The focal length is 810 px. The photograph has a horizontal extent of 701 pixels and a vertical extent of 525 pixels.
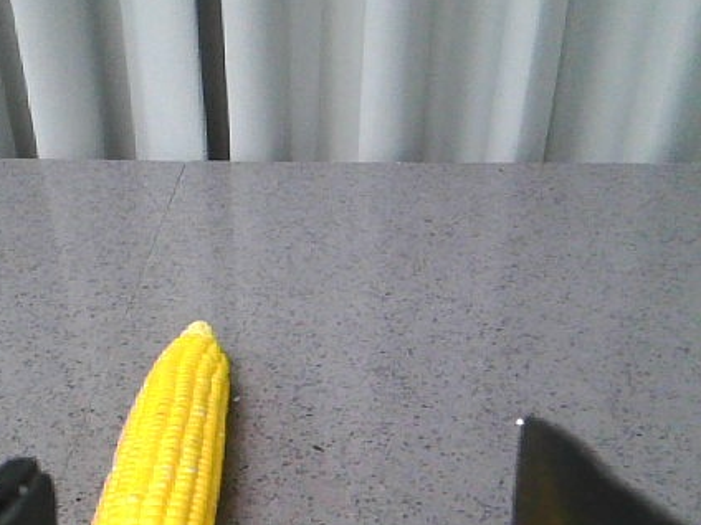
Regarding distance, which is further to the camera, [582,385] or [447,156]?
[447,156]

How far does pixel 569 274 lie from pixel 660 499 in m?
0.202

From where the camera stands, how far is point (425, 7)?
68.0 cm

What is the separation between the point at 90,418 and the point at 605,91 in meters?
0.516

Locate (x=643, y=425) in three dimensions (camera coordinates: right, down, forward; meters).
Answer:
(0.150, 0.084, 0.436)

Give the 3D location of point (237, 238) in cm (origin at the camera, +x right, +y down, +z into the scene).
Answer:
(-8.4, -1.8, 59.9)

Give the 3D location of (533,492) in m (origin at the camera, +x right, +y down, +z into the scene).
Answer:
(0.024, 0.031, 0.111)

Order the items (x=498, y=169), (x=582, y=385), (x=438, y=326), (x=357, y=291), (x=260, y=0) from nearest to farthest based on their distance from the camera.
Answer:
(x=582, y=385)
(x=438, y=326)
(x=357, y=291)
(x=260, y=0)
(x=498, y=169)

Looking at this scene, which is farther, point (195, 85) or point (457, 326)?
point (195, 85)

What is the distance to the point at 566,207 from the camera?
65.6cm

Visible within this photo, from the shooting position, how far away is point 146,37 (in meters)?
0.676

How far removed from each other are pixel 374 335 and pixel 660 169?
0.357 meters

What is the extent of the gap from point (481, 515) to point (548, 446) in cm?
28.1

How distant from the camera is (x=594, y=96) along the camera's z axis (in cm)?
72.5

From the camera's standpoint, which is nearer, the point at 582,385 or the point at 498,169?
the point at 582,385

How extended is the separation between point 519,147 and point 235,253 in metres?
0.288

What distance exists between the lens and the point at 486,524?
37.3 centimetres

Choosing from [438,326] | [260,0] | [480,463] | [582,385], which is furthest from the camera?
[260,0]

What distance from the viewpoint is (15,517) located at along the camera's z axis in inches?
3.74

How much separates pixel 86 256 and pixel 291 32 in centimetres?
26.8

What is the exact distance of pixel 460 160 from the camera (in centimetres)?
74.5

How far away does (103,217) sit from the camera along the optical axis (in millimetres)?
621

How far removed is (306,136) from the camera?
0.739 m
